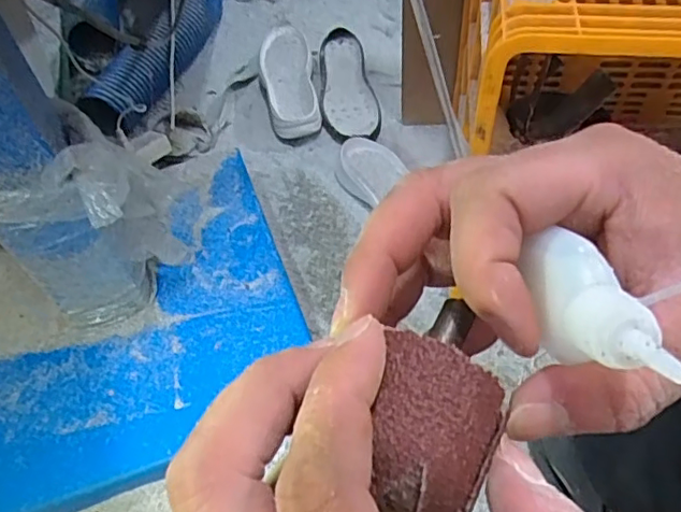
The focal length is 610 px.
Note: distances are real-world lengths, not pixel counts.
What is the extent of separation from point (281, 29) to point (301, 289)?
1.862 ft

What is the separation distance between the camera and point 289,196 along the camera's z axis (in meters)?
1.047

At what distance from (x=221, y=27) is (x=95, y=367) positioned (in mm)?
837

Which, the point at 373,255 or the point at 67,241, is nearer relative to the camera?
the point at 373,255

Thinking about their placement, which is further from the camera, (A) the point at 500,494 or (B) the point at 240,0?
(B) the point at 240,0

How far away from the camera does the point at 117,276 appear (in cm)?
79.6

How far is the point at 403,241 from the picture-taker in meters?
0.169

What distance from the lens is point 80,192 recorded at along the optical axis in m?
0.655

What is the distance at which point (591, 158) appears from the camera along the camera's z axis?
0.533 ft

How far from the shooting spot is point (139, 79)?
3.734ft

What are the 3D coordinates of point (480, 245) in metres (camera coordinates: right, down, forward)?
(0.035, -0.003, 0.155)

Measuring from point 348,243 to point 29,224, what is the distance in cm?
46.7

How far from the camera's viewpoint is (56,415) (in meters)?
0.787

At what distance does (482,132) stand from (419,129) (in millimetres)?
543

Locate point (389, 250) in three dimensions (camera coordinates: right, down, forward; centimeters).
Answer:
(1.3, -0.2, 16.8)

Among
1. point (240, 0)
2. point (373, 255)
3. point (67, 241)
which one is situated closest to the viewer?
point (373, 255)

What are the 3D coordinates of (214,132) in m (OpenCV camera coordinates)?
(-0.232, -0.226, 1.130)

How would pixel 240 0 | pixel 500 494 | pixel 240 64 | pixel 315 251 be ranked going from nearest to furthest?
pixel 500 494 < pixel 315 251 < pixel 240 64 < pixel 240 0

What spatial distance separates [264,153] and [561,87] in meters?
0.516

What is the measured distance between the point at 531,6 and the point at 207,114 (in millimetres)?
750

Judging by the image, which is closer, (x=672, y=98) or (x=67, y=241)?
(x=67, y=241)

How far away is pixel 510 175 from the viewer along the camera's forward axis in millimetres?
157

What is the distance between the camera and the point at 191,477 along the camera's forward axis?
125 millimetres
